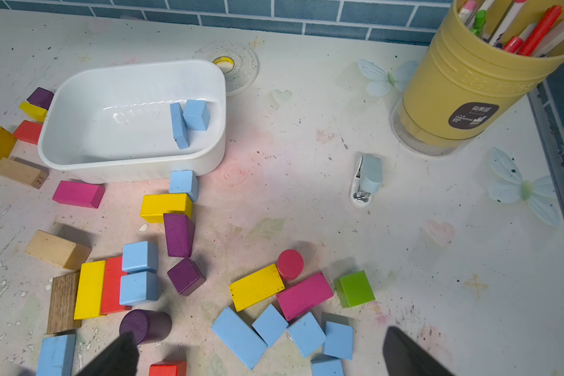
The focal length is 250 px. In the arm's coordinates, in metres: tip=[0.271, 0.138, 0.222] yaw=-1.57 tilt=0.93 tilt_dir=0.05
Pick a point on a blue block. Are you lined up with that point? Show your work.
Blue block: at (229, 328)
Going straight down, the gripper lands at: (267, 334)
Error right in the image: about -0.042 m
Error up in the image: about 0.005 m
Image right, in the arm's axes = (cos(yaw), sin(yaw)) = (cos(-1.57), sin(-1.57)) = (0.001, -1.000)
Image up, in the arm's axes = (-sin(yaw), cos(yaw)) = (1.000, 0.001)
Move = error right * image right + error up * image up = -0.042 * (0.001, -1.000) + 0.005 * (1.000, 0.001) = (0.005, 0.042) m
Goal = tip + move = (0.271, 0.138) + (0.005, 0.042) = (0.276, 0.180) m
Length of the move = sqrt(0.005^2 + 0.042^2) = 0.042 m
Lined up (within 0.02 m)? 0.042 >= 0.02, so no
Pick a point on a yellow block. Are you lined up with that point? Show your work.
Yellow block: at (262, 284)
Going straight down, the gripper lands at: (267, 334)
Error right in the image: about -0.006 m
Error up in the image: about 0.047 m
Image right, in the arm's axes = (cos(yaw), sin(yaw)) = (cos(-1.57), sin(-1.57)) = (0.001, -1.000)
Image up, in the arm's axes = (-sin(yaw), cos(yaw)) = (1.000, 0.001)
Move = error right * image right + error up * image up = -0.006 * (0.001, -1.000) + 0.047 * (1.000, 0.001) = (0.047, 0.006) m
Goal = tip + move = (0.271, 0.138) + (0.047, 0.006) = (0.318, 0.144) m
Length of the move = sqrt(0.047^2 + 0.006^2) = 0.047 m
Lined up (within 0.02 m)? 0.047 >= 0.02, so no
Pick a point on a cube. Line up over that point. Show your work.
Cube: at (308, 337)
Going straight down, the gripper lands at: (267, 334)
Error right in the image: about 0.042 m
Error up in the image: about -0.002 m
Image right, in the arm's axes = (cos(yaw), sin(yaw)) = (cos(-1.57), sin(-1.57)) = (0.001, -1.000)
Image up, in the arm's axes = (-sin(yaw), cos(yaw)) = (1.000, 0.001)
Move = error right * image right + error up * image up = 0.042 * (0.001, -1.000) + (-0.002) * (1.000, 0.001) = (-0.002, -0.042) m
Goal = tip + move = (0.271, 0.138) + (-0.002, -0.042) = (0.269, 0.096) m
Length of the move = sqrt((-0.002)^2 + (-0.042)^2) = 0.042 m
Lined up already (within 0.02 m)? 0.042 >= 0.02, so no
